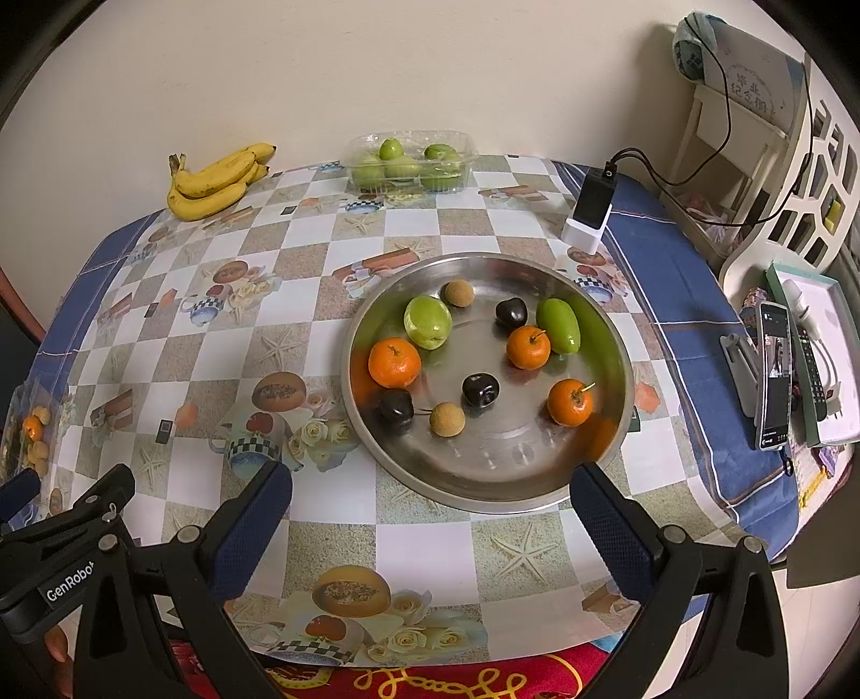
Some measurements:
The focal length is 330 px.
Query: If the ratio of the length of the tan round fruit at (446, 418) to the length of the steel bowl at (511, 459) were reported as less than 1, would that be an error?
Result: No
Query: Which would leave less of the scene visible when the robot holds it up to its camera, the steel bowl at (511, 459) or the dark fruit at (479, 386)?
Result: The steel bowl
